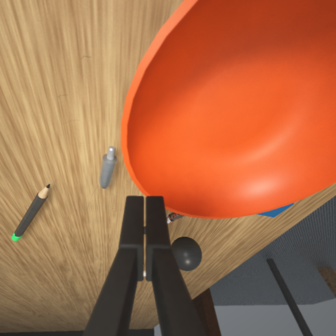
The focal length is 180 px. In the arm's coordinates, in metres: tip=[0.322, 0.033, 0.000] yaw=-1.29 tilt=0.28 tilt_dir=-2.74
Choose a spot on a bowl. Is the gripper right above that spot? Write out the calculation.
Bowl: pixel (253, 104)
Where the gripper would land: (143, 179)
Error right in the image: about 0.074 m
Error up in the image: about 0.036 m
Image right, in the arm's axes = (cos(yaw), sin(yaw)) = (cos(-1.29), sin(-1.29)) = (0.277, -0.961)
Image up, in the arm's axes = (-sin(yaw), cos(yaw)) = (0.961, 0.277)
Move = error right * image right + error up * image up = 0.074 * (0.277, -0.961) + 0.036 * (0.961, 0.277) = (0.055, -0.061) m
Target = tip + move = (0.322, 0.033) + (0.055, -0.061) = (0.377, -0.028) m
Distance to move = sqrt(0.055^2 + (-0.061)^2) = 0.082 m
Lined up (within 0.02 m)? 0.082 >= 0.02, so no
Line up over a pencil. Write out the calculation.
Pencil: pixel (31, 213)
Where the gripper would land: (143, 179)
Error right in the image: about -0.117 m
Error up in the image: about -0.073 m
Image right, in the arm's axes = (cos(yaw), sin(yaw)) = (cos(-1.29), sin(-1.29)) = (0.277, -0.961)
Image up, in the arm's axes = (-sin(yaw), cos(yaw)) = (0.961, 0.277)
Move = error right * image right + error up * image up = -0.117 * (0.277, -0.961) + (-0.073) * (0.961, 0.277) = (-0.103, 0.092) m
Target = tip + move = (0.322, 0.033) + (-0.103, 0.092) = (0.219, 0.125) m
Distance to move = sqrt((-0.103)^2 + 0.092^2) = 0.138 m
Lined up already (within 0.02 m)? 0.138 >= 0.02, so no
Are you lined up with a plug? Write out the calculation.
Plug: pixel (107, 168)
Where the gripper would land: (143, 179)
Error right in the image: about -0.028 m
Error up in the image: about -0.011 m, ignoring height (the point only appears above the landing spot because of the viewpoint)
Image right, in the arm's axes = (cos(yaw), sin(yaw)) = (cos(-1.29), sin(-1.29)) = (0.277, -0.961)
Image up, in the arm's axes = (-sin(yaw), cos(yaw)) = (0.961, 0.277)
Move = error right * image right + error up * image up = -0.028 * (0.277, -0.961) + (-0.011) * (0.961, 0.277) = (-0.018, 0.024) m
Target = tip + move = (0.322, 0.033) + (-0.018, 0.024) = (0.304, 0.057) m
Distance to move = sqrt((-0.018)^2 + 0.024^2) = 0.030 m
Lined up (within 0.02 m)? 0.030 >= 0.02, so no
